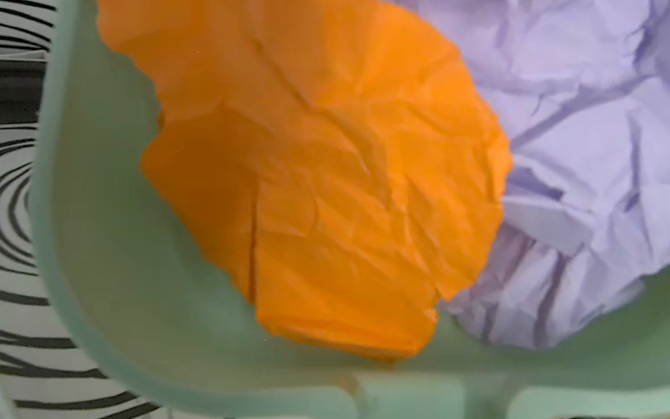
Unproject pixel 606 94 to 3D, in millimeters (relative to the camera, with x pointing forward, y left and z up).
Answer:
(96, -54, 21)

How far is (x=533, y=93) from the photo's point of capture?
9.7 cm

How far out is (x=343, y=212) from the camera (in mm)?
90

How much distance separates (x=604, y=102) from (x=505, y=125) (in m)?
0.020

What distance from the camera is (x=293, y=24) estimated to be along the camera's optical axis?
9.1 cm

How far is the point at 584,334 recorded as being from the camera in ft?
0.352

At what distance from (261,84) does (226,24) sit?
1.2 cm

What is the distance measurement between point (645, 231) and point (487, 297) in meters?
0.034

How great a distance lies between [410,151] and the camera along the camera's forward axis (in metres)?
0.088

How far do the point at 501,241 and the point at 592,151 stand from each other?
2.5 centimetres

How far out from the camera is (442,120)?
0.087 metres

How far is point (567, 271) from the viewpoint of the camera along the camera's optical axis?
0.097 meters

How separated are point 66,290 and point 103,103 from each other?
3.7cm

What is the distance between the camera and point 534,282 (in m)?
0.101

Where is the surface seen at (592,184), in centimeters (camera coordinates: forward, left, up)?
(9.2, -4.9, 0.4)

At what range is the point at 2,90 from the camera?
40.9cm

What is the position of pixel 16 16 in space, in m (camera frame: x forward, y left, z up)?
(0.413, 0.213, 0.125)

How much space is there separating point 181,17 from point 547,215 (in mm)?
73
